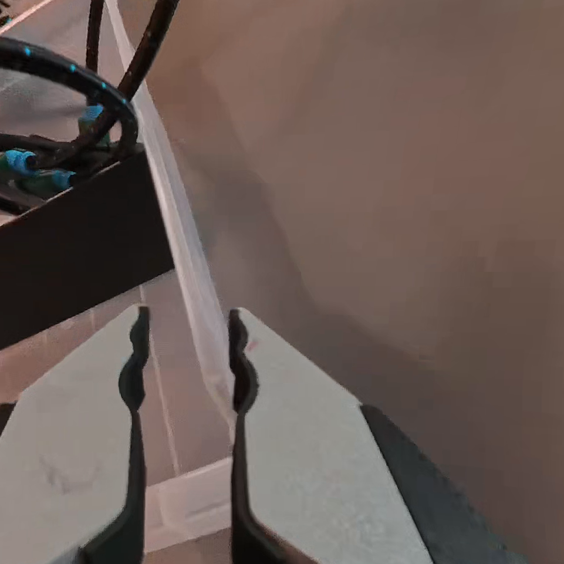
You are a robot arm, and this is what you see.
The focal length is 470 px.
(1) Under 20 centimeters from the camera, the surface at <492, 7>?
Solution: No
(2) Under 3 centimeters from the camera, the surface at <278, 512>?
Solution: No
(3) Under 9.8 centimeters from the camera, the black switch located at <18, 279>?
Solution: No
